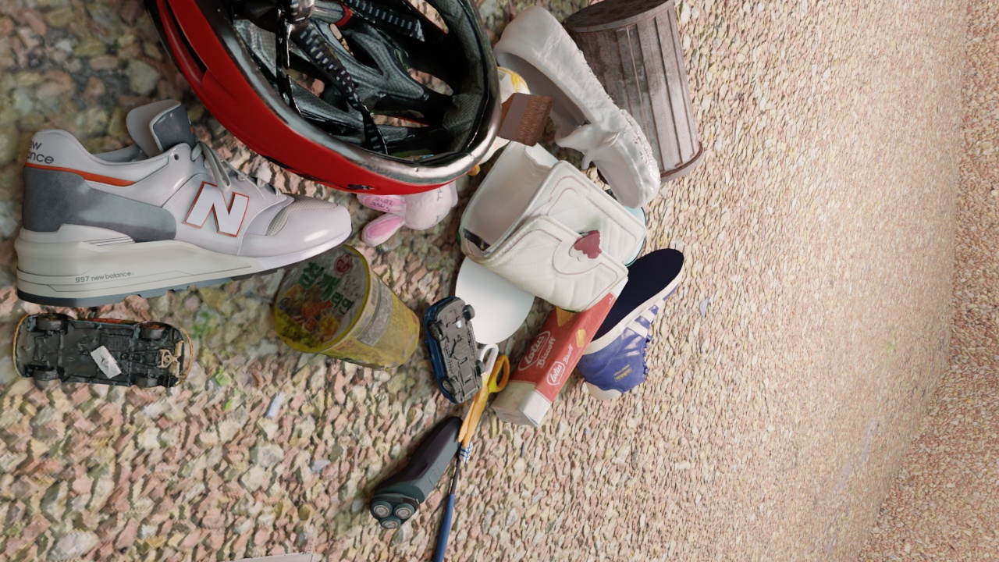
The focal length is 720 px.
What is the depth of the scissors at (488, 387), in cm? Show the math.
Opposite edges: (508, 357), (458, 441)
Actual span parallel to the image plane ~ 11.1 cm
Span in the image = sqrt((508 - 458)**2 + (441 - 357)**2) = 98 px
Distance from the camera = focal length * actual span / span in the image = 720 * 11.1 / 98 = 81.6 cm
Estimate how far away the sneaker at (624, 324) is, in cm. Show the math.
Opposite edges: (674, 248), (596, 398)
Actual span parallel to the image plane ~ 23.1 cm
Span in the image = sqrt((674 - 596)**2 + (398 - 248)**2) = 169 px
Distance from the camera = focal length * actual span / span in the image = 720 * 23.1 / 169 = 98.4 cm
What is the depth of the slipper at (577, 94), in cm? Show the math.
Opposite edges: (512, 20), (651, 201)
Actual span parallel to the image plane ~ 24.6 cm
Span in the image = sqrt((651 - 512)**2 + (201 - 20)**2) = 228 px
Distance from the camera = focal length * actual span / span in the image = 720 * 24.6 / 228 = 77.7 cm
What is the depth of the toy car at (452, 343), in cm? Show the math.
Opposite edges: (445, 297), (460, 404)
Actual span parallel to the image plane ~ 11.4 cm
Span in the image = sqrt((460 - 445)**2 + (404 - 297)**2) = 108 px
Distance from the camera = focal length * actual span / span in the image = 720 * 11.4 / 108 = 76.0 cm
